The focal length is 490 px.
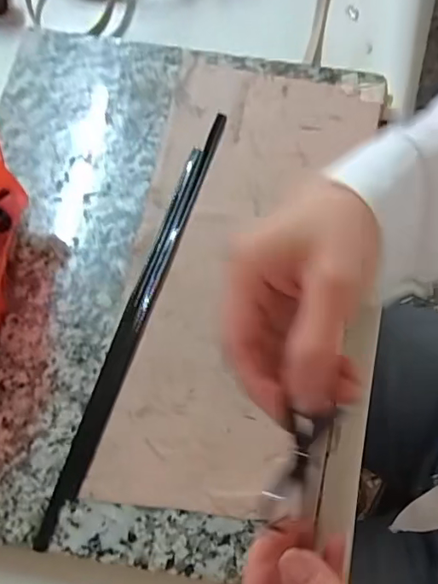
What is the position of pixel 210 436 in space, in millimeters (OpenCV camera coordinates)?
(-6, 92, 299)

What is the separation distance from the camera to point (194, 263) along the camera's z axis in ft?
1.172

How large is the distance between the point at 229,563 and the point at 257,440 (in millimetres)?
77

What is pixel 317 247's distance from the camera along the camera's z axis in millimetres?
227

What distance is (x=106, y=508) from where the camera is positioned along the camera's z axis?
28.7 cm

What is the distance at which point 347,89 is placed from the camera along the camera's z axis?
40.9cm

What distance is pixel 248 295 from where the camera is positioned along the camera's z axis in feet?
0.756

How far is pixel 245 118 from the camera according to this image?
0.409 metres

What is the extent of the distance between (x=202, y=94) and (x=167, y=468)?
0.917ft

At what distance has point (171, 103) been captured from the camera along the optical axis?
42.6 cm

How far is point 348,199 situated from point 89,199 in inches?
8.53

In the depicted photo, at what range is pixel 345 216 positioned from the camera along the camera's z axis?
23.4 cm

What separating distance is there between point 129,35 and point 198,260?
0.767ft

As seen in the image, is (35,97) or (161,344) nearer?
(161,344)

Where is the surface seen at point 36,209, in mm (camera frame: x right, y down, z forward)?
(-123, -47, 397)

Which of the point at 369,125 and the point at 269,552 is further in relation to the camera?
the point at 369,125

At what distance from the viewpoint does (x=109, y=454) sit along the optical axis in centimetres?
30.2

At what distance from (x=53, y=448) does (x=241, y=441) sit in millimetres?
119

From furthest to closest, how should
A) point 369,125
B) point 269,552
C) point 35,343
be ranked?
point 369,125 → point 35,343 → point 269,552

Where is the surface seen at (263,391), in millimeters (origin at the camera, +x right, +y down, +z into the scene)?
(21, 48, 228)

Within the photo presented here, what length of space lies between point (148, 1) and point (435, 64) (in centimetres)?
119.1

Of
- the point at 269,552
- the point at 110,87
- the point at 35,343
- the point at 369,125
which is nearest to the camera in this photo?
the point at 269,552
